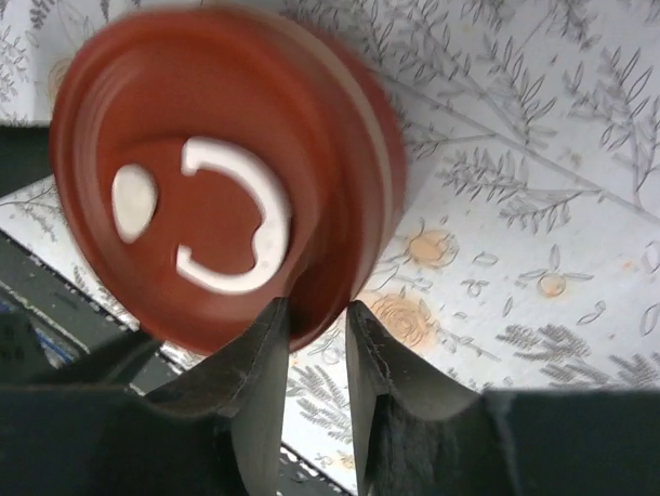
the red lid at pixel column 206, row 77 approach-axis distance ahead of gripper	3.6 centimetres
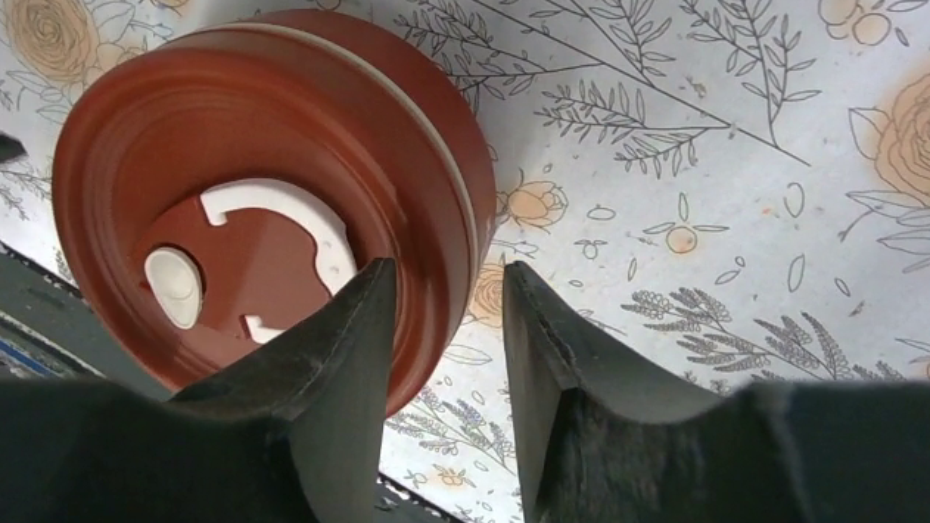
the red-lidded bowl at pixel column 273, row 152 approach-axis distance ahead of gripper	2.0 centimetres
